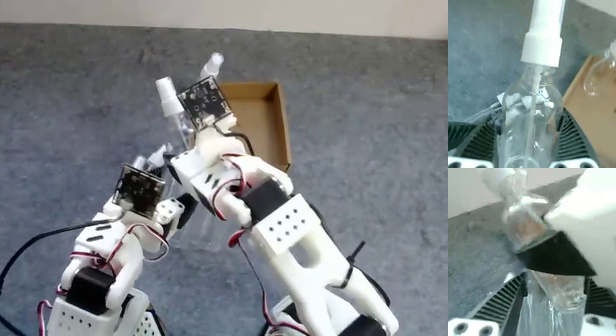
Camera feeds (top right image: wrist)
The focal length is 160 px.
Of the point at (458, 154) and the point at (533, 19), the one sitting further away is the point at (533, 19).
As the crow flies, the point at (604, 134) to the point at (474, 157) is 233 mm.
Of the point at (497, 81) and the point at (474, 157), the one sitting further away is the point at (497, 81).
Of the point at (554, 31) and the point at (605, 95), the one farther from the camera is the point at (605, 95).
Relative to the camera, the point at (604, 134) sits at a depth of 254 mm.
